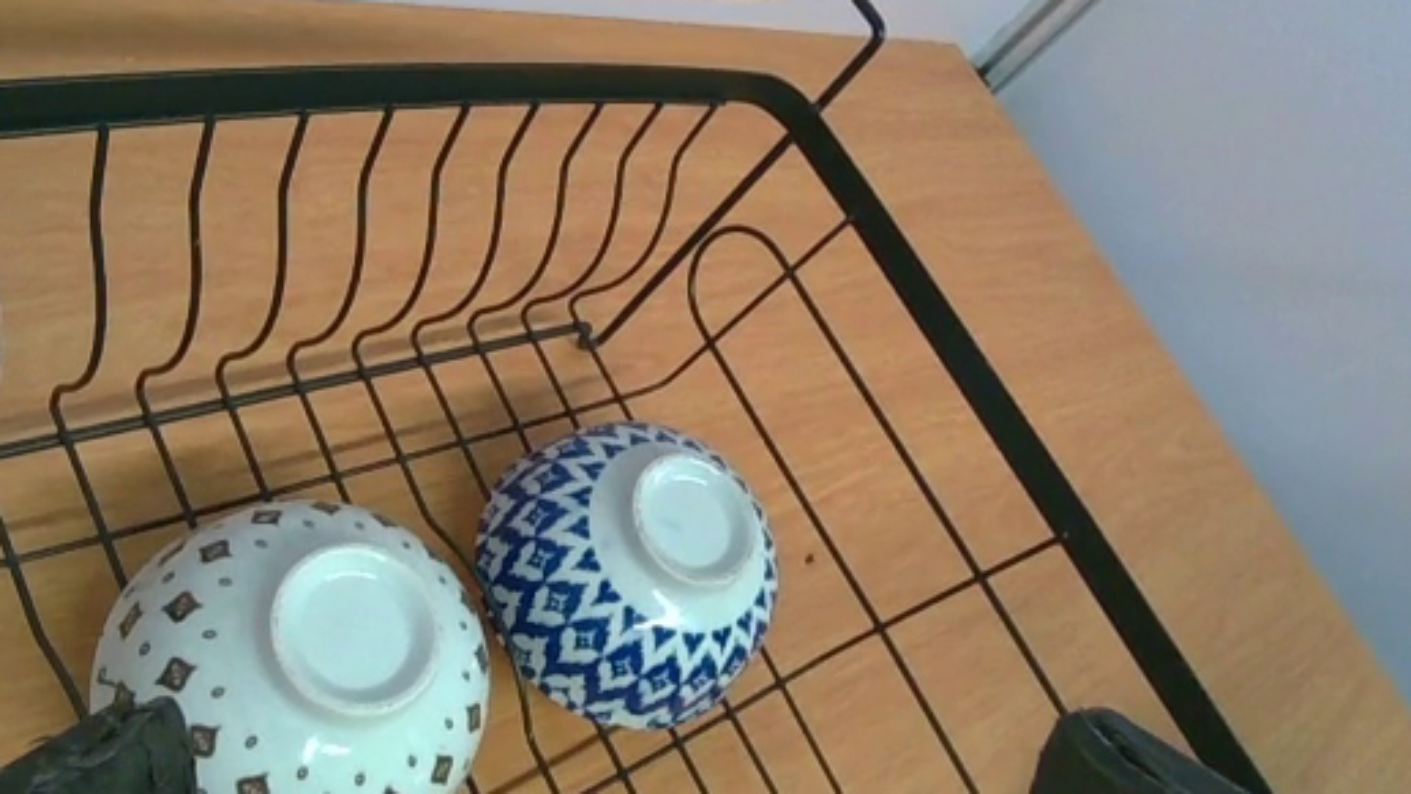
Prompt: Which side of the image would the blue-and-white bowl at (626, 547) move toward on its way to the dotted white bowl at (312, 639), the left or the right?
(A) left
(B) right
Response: (A)

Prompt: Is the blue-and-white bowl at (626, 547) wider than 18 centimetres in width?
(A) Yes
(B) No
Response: (B)

